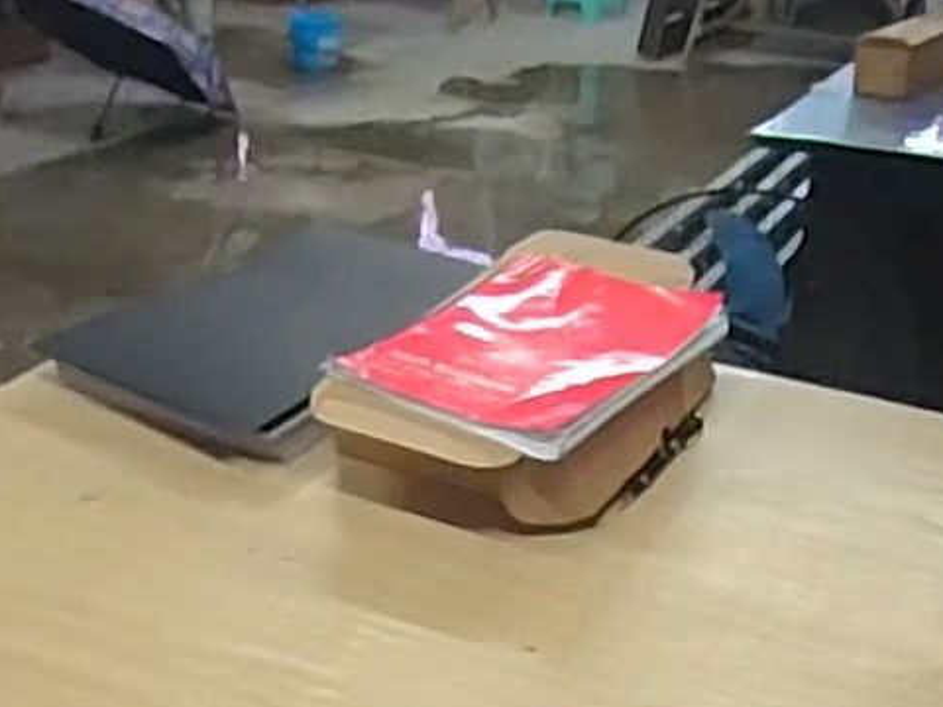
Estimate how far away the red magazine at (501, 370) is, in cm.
100.7
